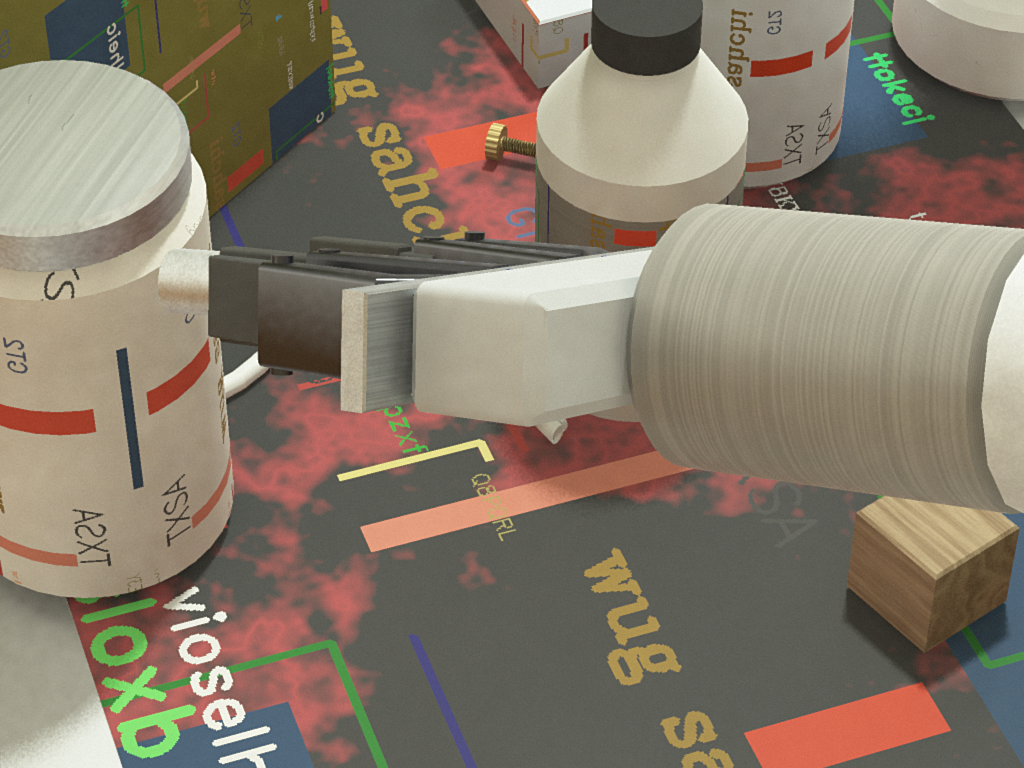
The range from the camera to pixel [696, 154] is 30.5 inches.
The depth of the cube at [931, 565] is 29.6 inches.
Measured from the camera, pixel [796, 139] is 35.2 inches away.
